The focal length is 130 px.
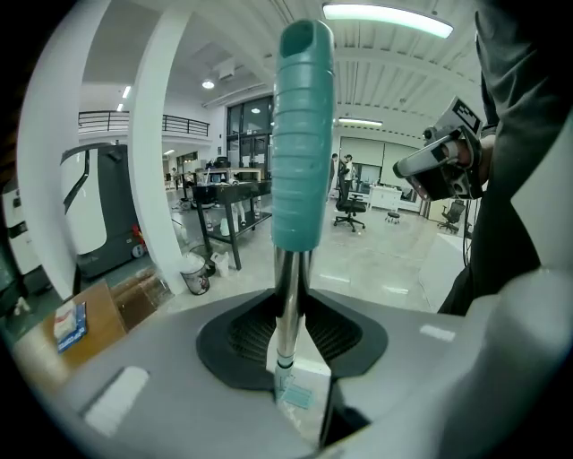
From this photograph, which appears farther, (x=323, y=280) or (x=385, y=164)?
(x=385, y=164)

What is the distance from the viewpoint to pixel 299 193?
0.231ft

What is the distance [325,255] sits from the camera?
5.442ft

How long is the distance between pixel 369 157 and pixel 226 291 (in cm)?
570.4

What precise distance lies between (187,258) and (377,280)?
1.83 m

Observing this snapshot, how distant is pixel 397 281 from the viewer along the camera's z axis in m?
1.18

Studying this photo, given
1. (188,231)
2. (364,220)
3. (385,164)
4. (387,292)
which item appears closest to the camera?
(387,292)

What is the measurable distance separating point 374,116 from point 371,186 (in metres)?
2.16

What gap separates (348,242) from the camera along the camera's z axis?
2.01m

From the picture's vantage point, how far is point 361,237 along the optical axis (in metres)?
2.19

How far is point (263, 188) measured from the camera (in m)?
1.50

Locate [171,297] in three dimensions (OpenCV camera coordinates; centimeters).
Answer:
(-101.2, 62.1, 86.5)

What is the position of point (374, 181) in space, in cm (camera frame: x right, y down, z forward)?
(331.4, -169.1, 457.6)

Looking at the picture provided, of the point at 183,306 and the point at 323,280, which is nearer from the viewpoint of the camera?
the point at 183,306

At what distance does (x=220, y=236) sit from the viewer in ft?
4.14

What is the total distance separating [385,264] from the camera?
4.827 ft

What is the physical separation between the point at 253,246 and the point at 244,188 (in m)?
0.87

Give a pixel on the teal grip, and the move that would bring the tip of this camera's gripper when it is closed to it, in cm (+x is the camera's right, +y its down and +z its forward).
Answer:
[303, 134], offset (0.0, -10.4, -4.2)
